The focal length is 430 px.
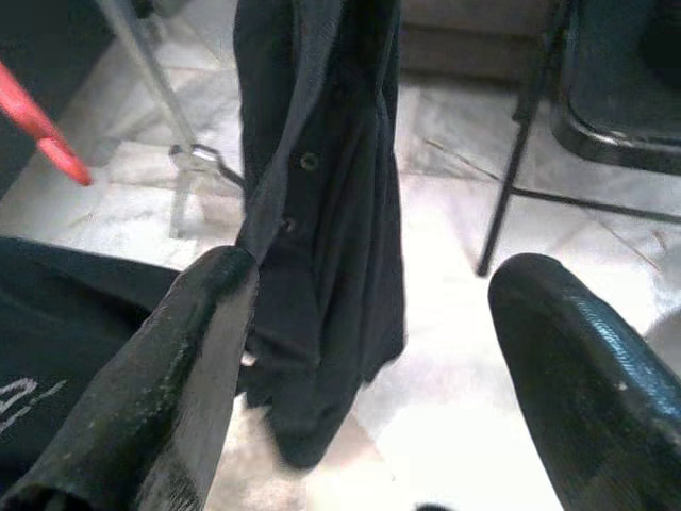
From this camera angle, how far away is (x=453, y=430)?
0.701m

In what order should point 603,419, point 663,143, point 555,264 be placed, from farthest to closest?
point 663,143
point 555,264
point 603,419

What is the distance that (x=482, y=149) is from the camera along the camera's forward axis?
92.2cm

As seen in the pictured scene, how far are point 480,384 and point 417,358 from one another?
113mm

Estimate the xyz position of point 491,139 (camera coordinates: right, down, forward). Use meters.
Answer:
(0.326, -0.262, 0.931)

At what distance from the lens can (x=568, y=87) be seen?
48.6cm

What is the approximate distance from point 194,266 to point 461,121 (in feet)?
3.194

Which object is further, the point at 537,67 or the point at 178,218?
the point at 178,218

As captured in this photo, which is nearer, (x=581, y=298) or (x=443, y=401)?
(x=581, y=298)

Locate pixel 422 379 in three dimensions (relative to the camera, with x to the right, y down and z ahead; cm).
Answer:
(14.0, 20.7, 74.1)

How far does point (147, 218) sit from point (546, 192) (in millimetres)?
855

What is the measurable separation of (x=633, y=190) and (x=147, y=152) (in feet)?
3.548

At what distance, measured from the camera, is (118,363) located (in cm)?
6.2

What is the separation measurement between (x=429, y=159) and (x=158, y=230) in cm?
61.0

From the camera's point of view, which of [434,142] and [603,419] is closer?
[603,419]

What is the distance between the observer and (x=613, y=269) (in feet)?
2.629

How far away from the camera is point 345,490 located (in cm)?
68.2

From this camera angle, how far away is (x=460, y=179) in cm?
90.0

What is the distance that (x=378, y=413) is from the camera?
72.5 centimetres

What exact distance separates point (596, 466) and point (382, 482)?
701 millimetres

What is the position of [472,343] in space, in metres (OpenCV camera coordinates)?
(0.233, 0.148, 0.759)

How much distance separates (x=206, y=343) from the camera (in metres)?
0.067

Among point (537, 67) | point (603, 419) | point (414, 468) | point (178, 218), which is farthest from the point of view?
point (178, 218)
